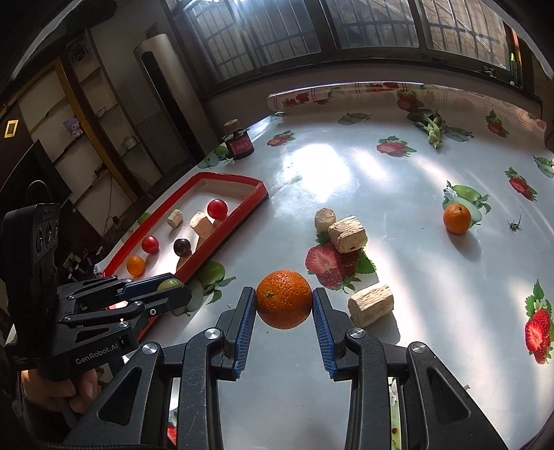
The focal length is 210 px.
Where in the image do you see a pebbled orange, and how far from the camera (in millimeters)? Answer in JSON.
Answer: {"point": [284, 298], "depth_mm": 115}
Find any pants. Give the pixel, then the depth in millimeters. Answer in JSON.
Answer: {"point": null, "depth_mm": null}
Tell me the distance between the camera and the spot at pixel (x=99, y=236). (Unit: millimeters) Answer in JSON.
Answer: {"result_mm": 1555}
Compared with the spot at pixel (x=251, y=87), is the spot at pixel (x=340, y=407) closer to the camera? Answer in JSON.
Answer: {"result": true}
